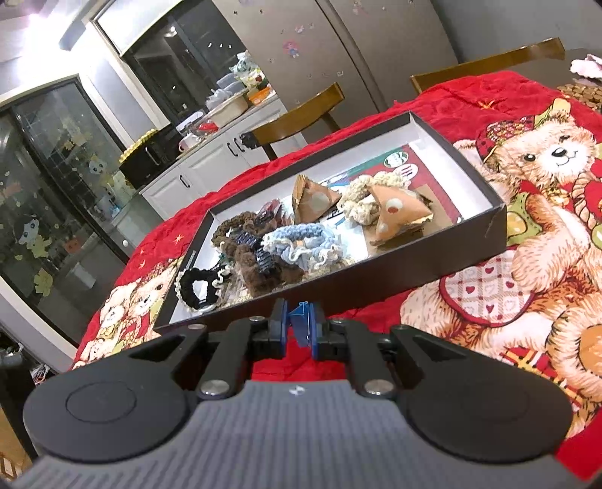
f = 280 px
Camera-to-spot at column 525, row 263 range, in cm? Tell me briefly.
About 14.0 cm.
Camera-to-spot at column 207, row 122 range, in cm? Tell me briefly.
About 185.9 cm.
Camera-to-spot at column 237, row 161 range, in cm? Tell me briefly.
About 181.2 cm.
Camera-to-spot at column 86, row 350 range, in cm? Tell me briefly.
About 40.6 cm.
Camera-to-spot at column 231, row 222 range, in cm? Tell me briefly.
About 34.9 cm.
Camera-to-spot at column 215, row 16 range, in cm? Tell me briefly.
About 155.5 cm.
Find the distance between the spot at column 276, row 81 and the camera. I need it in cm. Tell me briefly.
I'd estimate 118.0 cm.
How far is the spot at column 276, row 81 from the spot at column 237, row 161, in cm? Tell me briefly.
~73.7 cm
